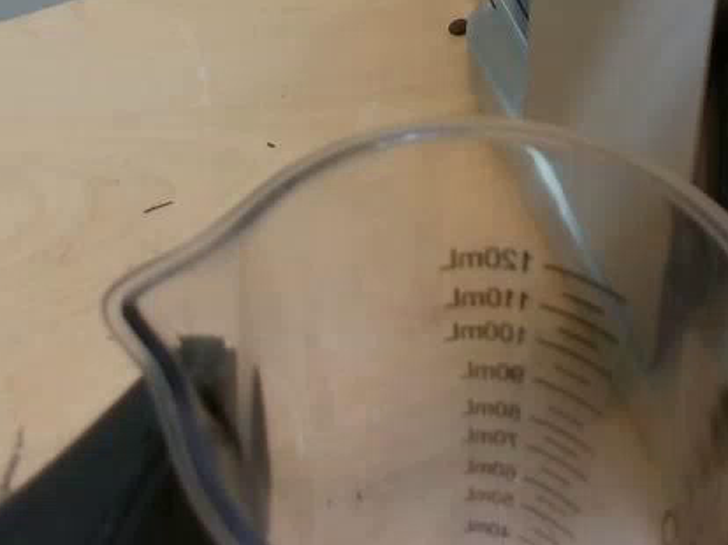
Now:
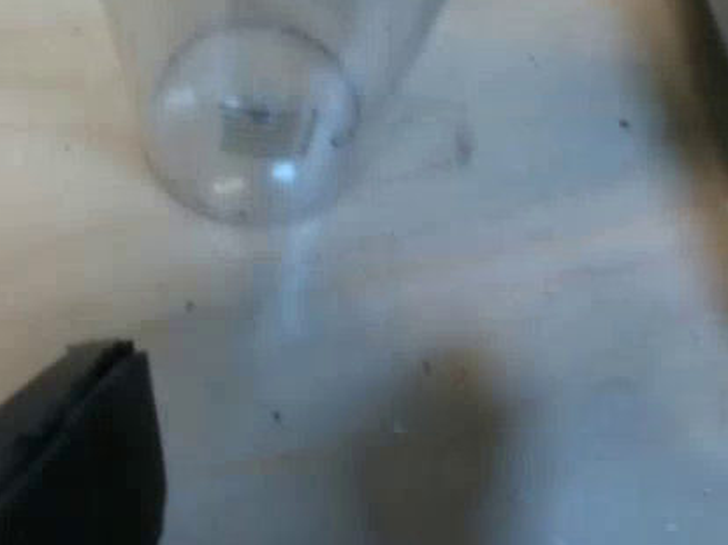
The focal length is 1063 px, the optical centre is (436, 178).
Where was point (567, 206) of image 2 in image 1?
out of view
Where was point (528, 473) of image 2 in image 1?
out of view
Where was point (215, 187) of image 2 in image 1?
out of view
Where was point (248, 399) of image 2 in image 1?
out of view
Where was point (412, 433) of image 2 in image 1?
out of view
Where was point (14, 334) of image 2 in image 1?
out of view
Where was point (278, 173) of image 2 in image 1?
out of view
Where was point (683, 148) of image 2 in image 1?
out of view
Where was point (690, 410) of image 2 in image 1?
out of view
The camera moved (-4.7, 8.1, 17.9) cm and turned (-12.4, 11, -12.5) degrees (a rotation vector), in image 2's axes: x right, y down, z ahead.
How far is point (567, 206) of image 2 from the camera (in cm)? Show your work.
Same point in image 1: out of view, so can't triangulate
Estimated depth ≈ 19.7 cm
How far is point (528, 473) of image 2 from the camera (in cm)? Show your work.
Same point in image 1: out of view, so can't triangulate
Estimated depth ≈ 17.9 cm
